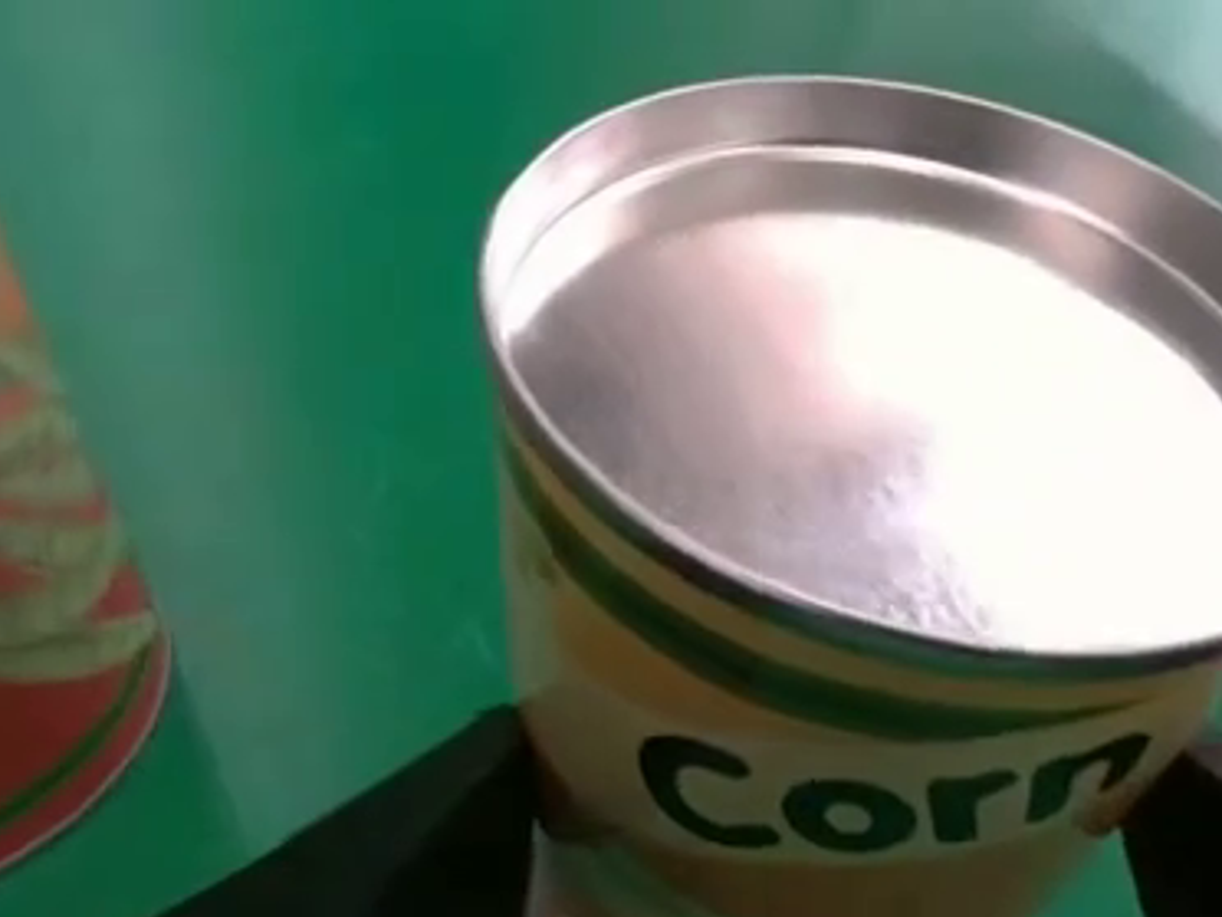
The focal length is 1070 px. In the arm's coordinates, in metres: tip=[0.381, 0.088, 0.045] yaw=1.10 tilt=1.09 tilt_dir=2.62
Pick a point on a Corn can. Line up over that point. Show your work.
Corn can: pixel (927, 428)
Spot straight below the gripper: (857, 764)
Offset right in the picture ≈ -0.001 m
Offset up in the picture ≈ 0.004 m
Picture right, in the arm's axes = (cos(yaw), sin(yaw)) = (cos(1.10), sin(1.10)) = (0.454, 0.891)
Picture up, in the arm's axes = (-sin(yaw), cos(yaw)) = (-0.891, 0.454)
Move = offset right × picture right + offset up × picture up = -0.001 × (0.454, 0.891) + 0.004 × (-0.891, 0.454) = (-0.004, 0.001) m
New position = tip + move = (0.381, 0.088) + (-0.004, 0.001) = (0.377, 0.089) m
Length of the move = √((-0.004)² + 0.001²) = 0.004 m
Lined up already (within 0.02 m)? 0.004 < 0.02, so yes
